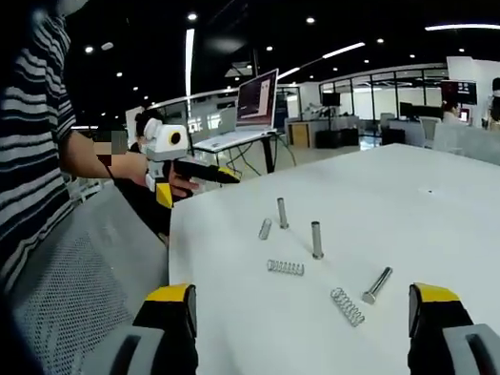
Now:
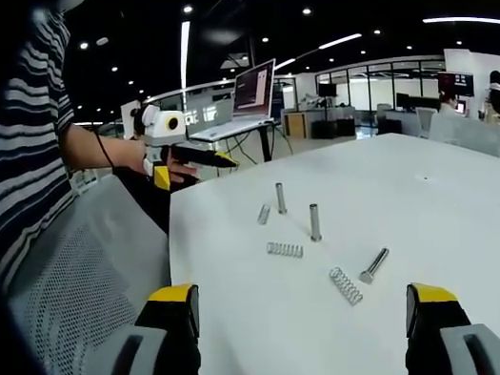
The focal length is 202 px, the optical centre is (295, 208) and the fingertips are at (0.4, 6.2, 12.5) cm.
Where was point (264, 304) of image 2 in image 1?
[264, 323]
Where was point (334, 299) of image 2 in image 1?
[336, 318]
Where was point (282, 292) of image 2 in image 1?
[282, 311]
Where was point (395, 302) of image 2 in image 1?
[397, 318]
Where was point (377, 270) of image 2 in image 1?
[380, 290]
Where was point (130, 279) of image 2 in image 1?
[128, 290]
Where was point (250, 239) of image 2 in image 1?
[251, 253]
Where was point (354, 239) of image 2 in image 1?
[357, 256]
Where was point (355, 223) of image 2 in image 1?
[358, 240]
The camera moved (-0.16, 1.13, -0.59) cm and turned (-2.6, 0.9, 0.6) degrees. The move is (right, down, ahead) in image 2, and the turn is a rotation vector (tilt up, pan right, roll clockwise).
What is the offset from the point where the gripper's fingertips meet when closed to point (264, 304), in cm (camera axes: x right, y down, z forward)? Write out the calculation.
In image 1: (264, 323)
Lens distortion: too large to triangulate
Depth by eye ~ 21.6 cm
Right of the camera ~ -3.6 cm
Down from the camera ~ 11.2 cm
Offset = (right, down, depth) - fingertips = (-3.6, 11.2, 21.6) - (0.4, 6.2, 12.5) = (-4.0, 5.0, 9.1) cm
Between the fingers? no
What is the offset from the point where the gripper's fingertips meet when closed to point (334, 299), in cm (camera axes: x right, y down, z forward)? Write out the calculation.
In image 1: (336, 318)
Lens distortion: too large to triangulate
Depth by eye ~ 21.4 cm
Right of the camera ~ 4.6 cm
Down from the camera ~ 10.4 cm
Offset = (right, down, depth) - fingertips = (4.6, 10.4, 21.4) - (0.4, 6.2, 12.5) = (4.2, 4.2, 8.9) cm
Between the fingers? no
